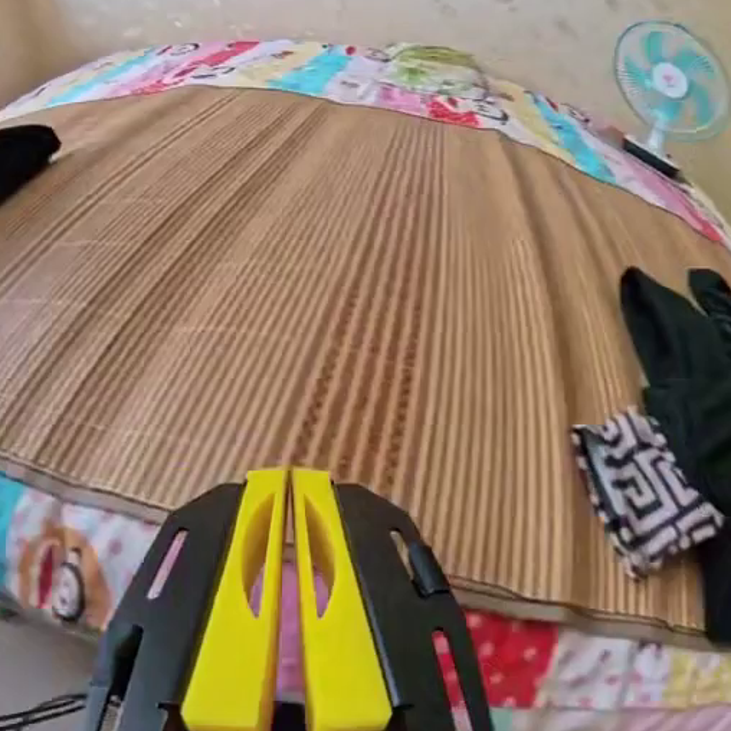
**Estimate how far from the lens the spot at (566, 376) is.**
299 mm.

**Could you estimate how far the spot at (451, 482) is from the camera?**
220 mm.

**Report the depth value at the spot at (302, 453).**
217 mm.

